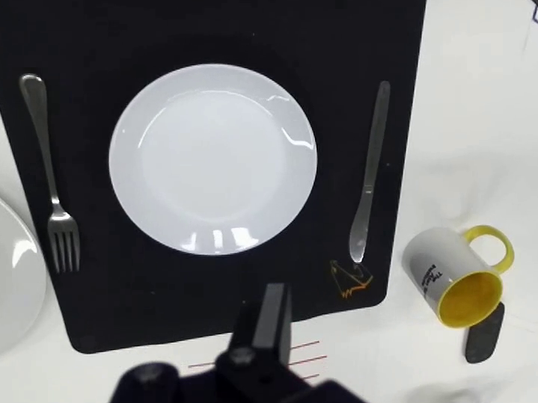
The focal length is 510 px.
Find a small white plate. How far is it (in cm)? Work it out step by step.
Pixel: (213, 138)
Endpoints: (108, 159), (316, 159)
Span in pixels = 316 − 108 = 208 px
Real span ≈ 19.0 cm
Distance from the camera = focal length × real span / span in pixels = 510 × 19.0 / 208 = 46.6 cm
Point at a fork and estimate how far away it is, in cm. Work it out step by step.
Pixel: (60, 226)
Endpoints: (33, 74), (70, 271)
Span in pixels = √((70 − 33)² + (271 − 74)²) = 200 px
Real span ≈ 18.7 cm
Distance from the camera = focal length × real span / span in pixels = 510 × 18.7 / 200 = 47.7 cm
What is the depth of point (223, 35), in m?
0.434
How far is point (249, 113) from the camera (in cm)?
47.1
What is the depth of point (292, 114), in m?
0.477
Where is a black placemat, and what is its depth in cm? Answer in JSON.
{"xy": [320, 28], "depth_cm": 45.6}
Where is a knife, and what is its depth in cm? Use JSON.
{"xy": [376, 133], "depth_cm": 52.7}
